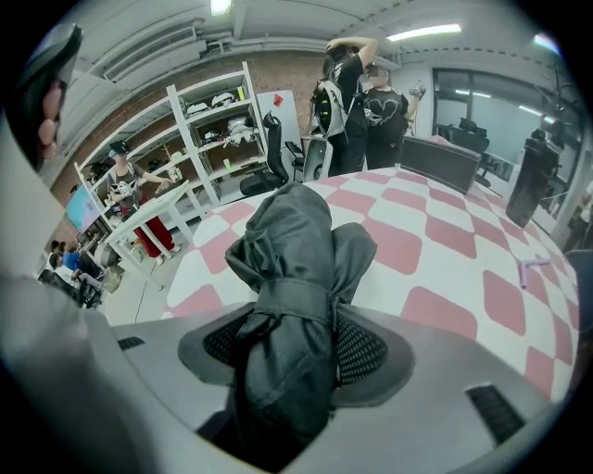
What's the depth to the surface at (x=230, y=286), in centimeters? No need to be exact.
Approximately 15 centimeters.
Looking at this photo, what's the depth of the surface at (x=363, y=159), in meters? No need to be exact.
Approximately 1.00 meters.
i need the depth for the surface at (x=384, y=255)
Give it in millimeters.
Approximately 142 millimeters.
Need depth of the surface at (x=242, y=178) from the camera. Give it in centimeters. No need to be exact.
Approximately 246 centimeters.
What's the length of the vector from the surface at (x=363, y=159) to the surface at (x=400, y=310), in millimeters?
Approximately 1229 millimeters.
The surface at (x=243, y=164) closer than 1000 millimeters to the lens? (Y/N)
N.
